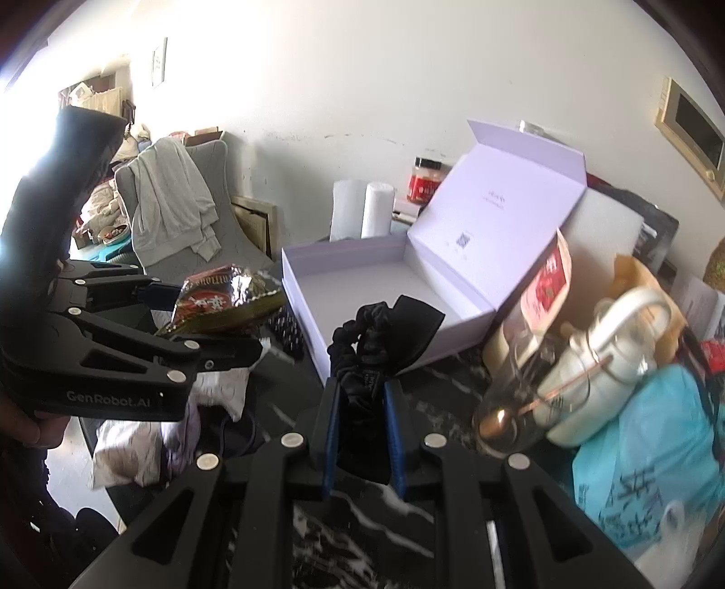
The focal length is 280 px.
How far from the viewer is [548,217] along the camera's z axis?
29.4 cm

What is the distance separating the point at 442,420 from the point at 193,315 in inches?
10.02

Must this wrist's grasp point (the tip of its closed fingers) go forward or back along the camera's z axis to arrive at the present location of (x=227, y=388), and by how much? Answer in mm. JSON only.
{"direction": "forward", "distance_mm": 105}

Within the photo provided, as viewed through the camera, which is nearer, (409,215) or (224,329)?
(224,329)

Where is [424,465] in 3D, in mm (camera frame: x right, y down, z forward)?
(18, 42, 68)

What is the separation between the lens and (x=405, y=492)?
62mm

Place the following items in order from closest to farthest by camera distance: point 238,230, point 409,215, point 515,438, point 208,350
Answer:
point 208,350 < point 515,438 < point 409,215 < point 238,230

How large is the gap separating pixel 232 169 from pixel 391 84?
2.640 feet

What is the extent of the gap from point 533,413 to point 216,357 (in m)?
0.232

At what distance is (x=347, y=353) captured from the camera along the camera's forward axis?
13.0 cm

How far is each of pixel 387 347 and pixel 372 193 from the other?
0.388 metres

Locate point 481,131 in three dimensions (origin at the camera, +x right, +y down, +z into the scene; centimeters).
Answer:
(20.4, -30.8, 36.4)

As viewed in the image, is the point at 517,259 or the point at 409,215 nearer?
the point at 517,259

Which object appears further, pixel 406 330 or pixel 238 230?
pixel 238 230

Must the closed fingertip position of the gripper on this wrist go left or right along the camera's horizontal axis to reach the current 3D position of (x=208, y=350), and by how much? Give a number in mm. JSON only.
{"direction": "left", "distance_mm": 74}

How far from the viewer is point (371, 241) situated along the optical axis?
0.458 m

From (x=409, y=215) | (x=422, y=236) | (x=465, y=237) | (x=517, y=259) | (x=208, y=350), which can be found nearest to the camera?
(x=208, y=350)

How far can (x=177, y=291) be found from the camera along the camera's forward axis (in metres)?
0.160

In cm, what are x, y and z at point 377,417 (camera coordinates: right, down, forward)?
(0.7, 4.3, 10.8)

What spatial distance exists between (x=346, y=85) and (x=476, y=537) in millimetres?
852

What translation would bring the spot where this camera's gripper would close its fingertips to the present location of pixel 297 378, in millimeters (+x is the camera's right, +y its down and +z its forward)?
(-72, 36, 171)

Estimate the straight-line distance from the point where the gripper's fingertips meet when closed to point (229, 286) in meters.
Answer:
0.093

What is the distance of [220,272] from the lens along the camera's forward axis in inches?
6.04

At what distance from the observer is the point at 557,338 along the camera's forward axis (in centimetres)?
22.4

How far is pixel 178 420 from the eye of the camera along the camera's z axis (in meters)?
0.087

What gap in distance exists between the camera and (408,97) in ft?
1.676

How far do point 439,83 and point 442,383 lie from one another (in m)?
0.626
